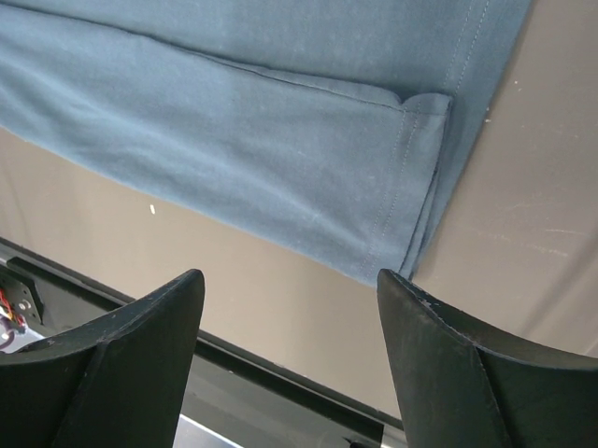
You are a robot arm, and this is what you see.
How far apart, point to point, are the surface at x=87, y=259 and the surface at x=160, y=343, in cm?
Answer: around 31.6 cm
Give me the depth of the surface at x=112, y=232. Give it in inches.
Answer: around 12.8 in
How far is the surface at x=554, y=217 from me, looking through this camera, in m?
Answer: around 0.175 m
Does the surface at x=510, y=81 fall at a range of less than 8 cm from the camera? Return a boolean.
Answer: false
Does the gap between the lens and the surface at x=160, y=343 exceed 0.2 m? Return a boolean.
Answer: false
